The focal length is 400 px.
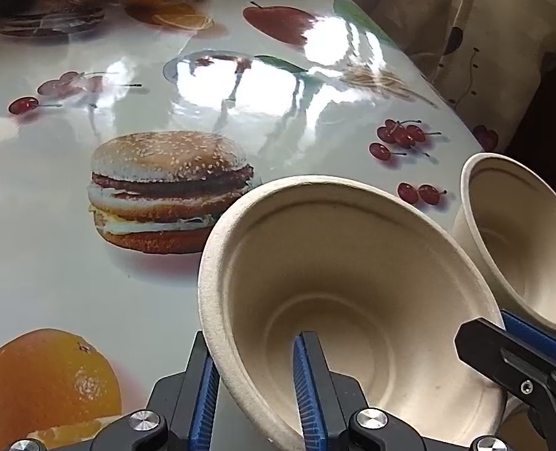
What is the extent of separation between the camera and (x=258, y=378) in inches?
5.51

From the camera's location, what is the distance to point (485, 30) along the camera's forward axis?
430 millimetres

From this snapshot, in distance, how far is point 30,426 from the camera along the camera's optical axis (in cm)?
11.5

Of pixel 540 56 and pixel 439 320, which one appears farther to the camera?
pixel 540 56

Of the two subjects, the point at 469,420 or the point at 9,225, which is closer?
the point at 469,420

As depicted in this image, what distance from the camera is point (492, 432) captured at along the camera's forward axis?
0.110 m

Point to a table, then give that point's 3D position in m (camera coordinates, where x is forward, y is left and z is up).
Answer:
(8, 170), at (0.172, 0.139, 0.030)

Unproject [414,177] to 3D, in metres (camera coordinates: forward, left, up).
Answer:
(0.279, -0.100, 0.036)

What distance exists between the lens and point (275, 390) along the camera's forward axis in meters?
0.145

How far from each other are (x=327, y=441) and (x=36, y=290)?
0.137 meters

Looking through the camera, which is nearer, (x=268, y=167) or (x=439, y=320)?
(x=439, y=320)

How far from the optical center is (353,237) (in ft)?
0.570

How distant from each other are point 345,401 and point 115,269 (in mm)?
120

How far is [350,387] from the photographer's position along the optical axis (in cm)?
9.5

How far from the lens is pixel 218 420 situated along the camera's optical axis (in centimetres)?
14.5

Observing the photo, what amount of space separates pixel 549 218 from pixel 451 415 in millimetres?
194

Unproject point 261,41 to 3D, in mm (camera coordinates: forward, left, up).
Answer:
(325, 13, 163)

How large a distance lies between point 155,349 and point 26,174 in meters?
0.113
